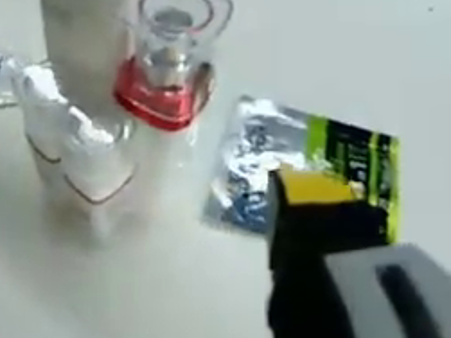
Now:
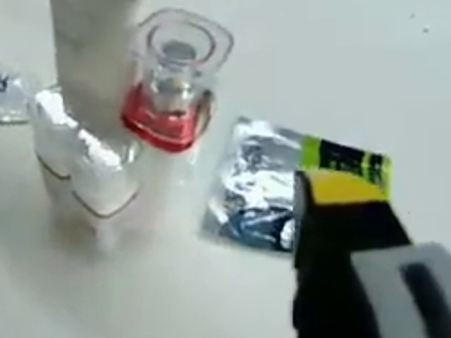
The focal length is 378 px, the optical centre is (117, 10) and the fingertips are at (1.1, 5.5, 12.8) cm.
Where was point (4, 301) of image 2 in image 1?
out of view
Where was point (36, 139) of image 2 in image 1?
[26, 118]
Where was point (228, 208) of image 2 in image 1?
[232, 192]
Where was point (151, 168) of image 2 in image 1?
[147, 148]
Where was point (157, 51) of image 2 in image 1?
[149, 18]
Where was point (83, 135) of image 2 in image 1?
[73, 112]
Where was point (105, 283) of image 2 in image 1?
[101, 272]
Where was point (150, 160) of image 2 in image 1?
[145, 140]
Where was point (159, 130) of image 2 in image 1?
[154, 107]
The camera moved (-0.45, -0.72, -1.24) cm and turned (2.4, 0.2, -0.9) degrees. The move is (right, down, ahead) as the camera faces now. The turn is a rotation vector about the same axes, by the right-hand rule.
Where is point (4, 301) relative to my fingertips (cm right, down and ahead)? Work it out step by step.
In image 1: out of view, so can't triangulate
Depth: about 18.3 cm
Right of the camera: about -7.3 cm
Down from the camera: about 18.8 cm
From the fingertips = (right, down, depth) - fingertips = (-7.3, 18.8, 18.3) - (1.1, 5.5, 12.8) = (-8.4, 13.3, 5.5) cm
Is that point where the fingertips would close? no
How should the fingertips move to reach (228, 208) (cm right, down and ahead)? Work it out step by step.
In image 1: (232, 192)
Lens distortion: too large to triangulate
Depth: about 24.1 cm
Right of the camera: about 8.1 cm
Down from the camera: about 14.5 cm
From the fingertips = (right, down, depth) - fingertips = (8.1, 14.5, 24.1) - (1.1, 5.5, 12.8) = (7.0, 9.0, 11.3) cm
Is that point where the fingertips would close? no
